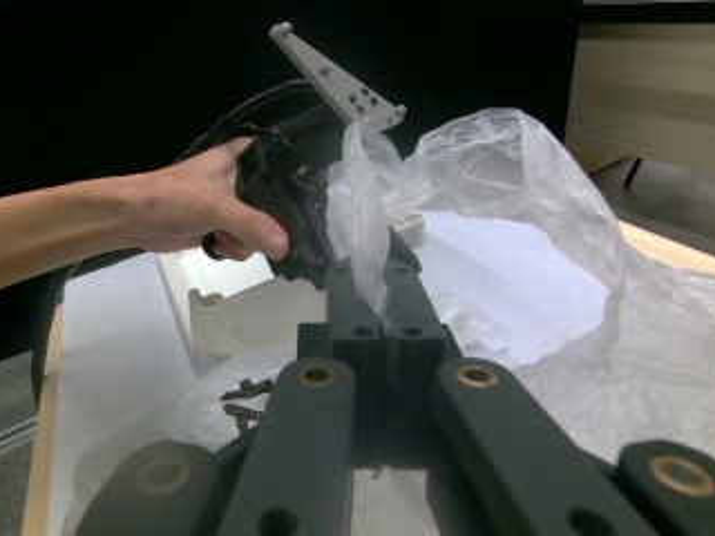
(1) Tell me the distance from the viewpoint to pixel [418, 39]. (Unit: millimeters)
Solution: I'd say 1032 mm.
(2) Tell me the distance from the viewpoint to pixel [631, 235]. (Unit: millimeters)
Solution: I'd say 489 mm.
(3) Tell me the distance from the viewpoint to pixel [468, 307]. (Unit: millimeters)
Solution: I'd say 411 mm.
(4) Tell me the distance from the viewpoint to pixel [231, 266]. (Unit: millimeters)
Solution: I'd say 539 mm.
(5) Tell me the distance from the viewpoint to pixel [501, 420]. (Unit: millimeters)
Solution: I'd say 63 mm.
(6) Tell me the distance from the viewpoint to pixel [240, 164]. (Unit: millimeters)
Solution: I'd say 285 mm.
